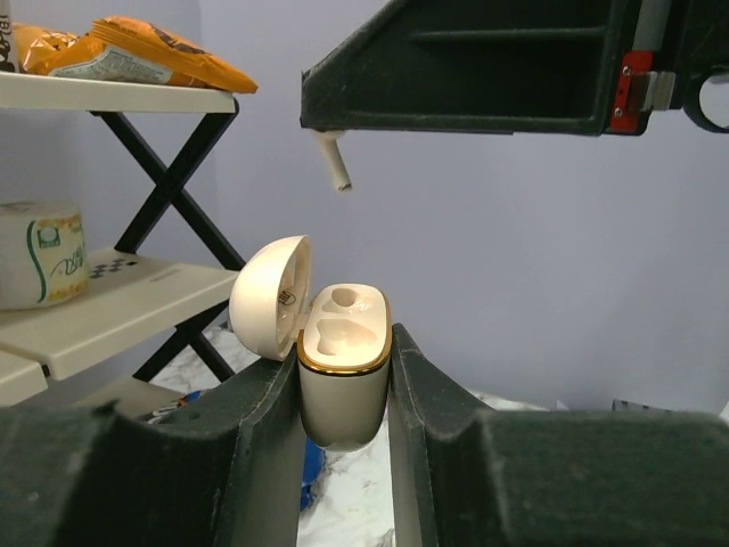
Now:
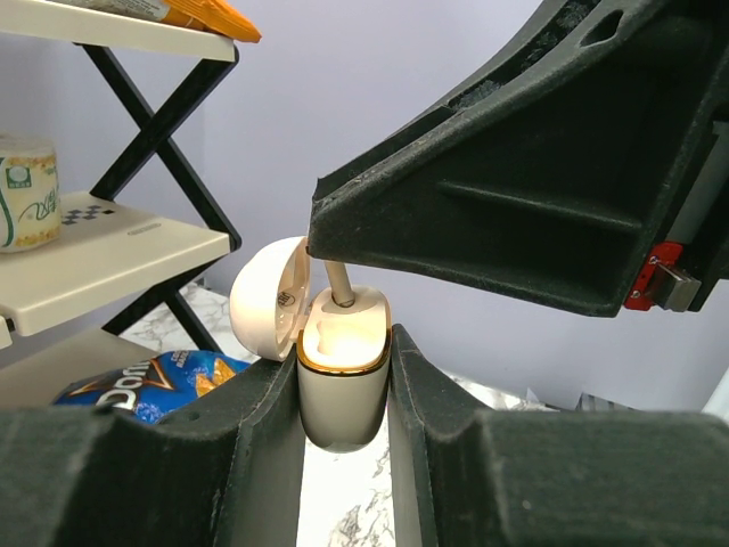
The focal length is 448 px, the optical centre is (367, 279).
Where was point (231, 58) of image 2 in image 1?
[232, 109]
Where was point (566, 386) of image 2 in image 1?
[597, 394]
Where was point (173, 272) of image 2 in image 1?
[193, 312]
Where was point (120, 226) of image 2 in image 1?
[142, 275]
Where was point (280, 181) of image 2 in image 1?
[292, 220]
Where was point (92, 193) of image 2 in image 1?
[117, 247]
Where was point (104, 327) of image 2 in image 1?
[134, 375]
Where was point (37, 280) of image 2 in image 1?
[68, 329]
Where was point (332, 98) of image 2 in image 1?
hidden
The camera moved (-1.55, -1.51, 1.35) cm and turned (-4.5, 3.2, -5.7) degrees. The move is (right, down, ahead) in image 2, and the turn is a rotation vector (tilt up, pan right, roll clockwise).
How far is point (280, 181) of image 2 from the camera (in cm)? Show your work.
Match in image 1: (292, 220)
Lens distortion: small
Corrected for the turn = (292, 220) rotated by (4.5, -3.2, 5.7) degrees = (273, 174)
Shift in x = 273 - 280 = -7 px, too small to triangulate
Estimated depth: about 77.6 cm
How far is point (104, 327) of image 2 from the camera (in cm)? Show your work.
Match in image 1: (134, 375)
Lens distortion: small
Corrected for the turn = (134, 375) rotated by (4.5, -3.2, 5.7) degrees = (97, 316)
Shift in y = 316 - 327 = -11 px
Pixels from centre = 316 - 279 = 37 px
Depth = (focal length * move down - pixels from centre * move ahead) / shift = (448 * (-1.51) - 37 * 1.35) / (-11) = (-676.48 - 49.95) / (-11) = -726.43 / (-11) = 66.0 cm
